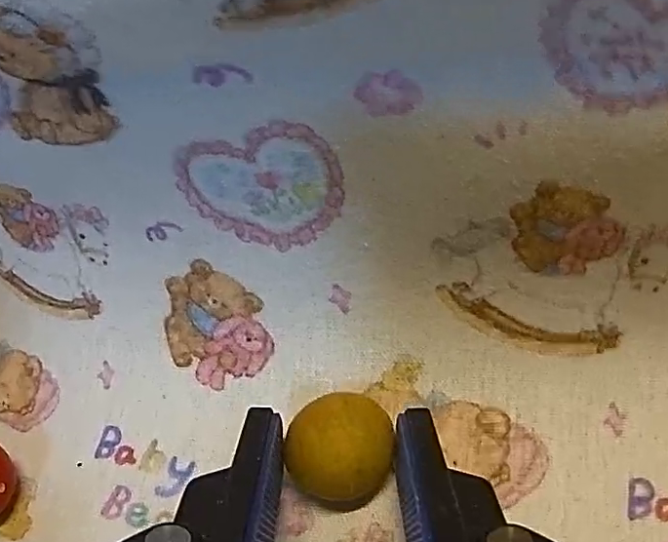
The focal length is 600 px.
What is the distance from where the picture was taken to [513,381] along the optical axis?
0.133m

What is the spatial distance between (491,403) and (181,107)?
0.093 metres

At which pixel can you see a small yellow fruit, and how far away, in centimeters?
[337,447], 11.8 centimeters

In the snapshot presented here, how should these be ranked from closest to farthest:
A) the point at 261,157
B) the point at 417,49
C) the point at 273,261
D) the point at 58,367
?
the point at 417,49
the point at 261,157
the point at 273,261
the point at 58,367

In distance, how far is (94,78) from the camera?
10.4cm

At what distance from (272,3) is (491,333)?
85mm

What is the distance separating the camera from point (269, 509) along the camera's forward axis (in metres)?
0.098

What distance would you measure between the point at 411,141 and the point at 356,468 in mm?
65

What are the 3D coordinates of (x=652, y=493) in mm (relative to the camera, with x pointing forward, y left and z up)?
(114, -72, -50)

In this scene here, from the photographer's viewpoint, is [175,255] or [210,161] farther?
[175,255]

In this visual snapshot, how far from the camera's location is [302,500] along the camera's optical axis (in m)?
0.130

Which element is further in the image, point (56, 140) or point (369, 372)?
point (369, 372)

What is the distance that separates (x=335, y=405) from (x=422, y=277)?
0.033m

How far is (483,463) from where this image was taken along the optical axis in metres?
0.128

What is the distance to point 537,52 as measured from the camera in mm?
84

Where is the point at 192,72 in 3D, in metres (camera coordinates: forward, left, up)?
(0.100, 0.025, 0.035)

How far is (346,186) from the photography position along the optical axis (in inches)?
4.53

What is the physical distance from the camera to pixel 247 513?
0.087m
